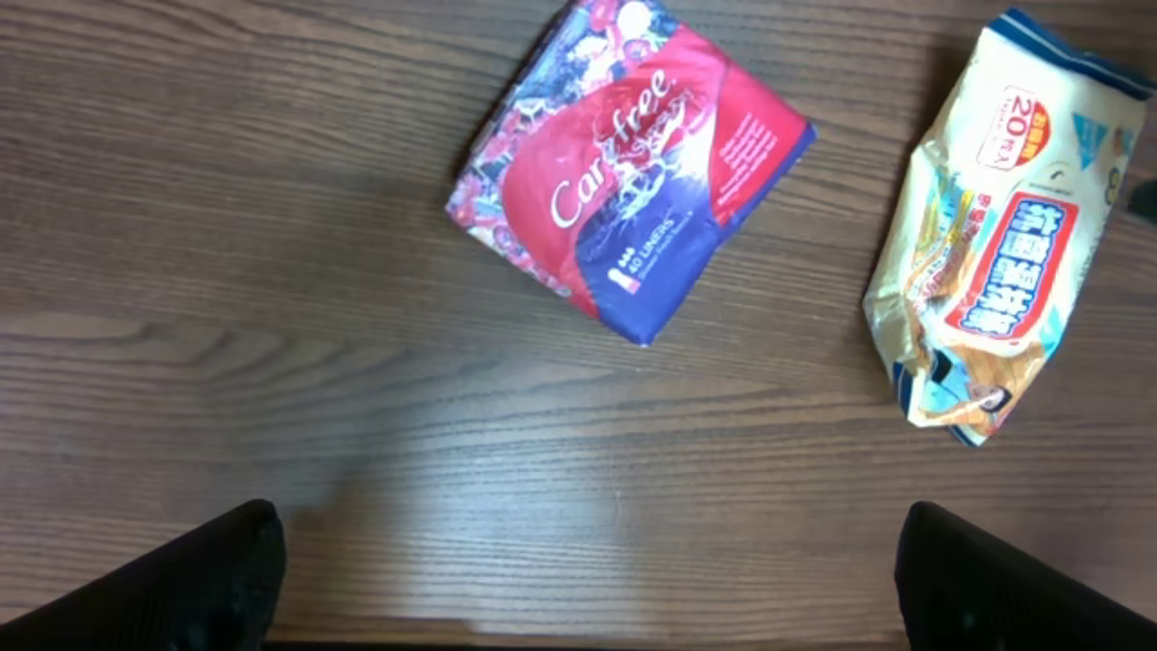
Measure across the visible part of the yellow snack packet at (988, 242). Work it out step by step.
Actual size ≈ 21.1 cm
Opposite edges: (919, 425), (1065, 41)
Size in the image = √((1065 - 919)² + (425 - 41)²) = 411 px
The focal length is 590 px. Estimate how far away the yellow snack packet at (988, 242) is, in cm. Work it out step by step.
Depth = focal length × actual size / size in the image = 590 × 21.1 / 411 = 30.3 cm
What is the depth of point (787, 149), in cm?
25.9
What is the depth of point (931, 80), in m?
0.320
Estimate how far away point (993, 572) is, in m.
0.068
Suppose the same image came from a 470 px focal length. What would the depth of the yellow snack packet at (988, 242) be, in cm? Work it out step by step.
Depth = focal length × actual size / size in the image = 470 × 21.1 / 411 = 24.1 cm
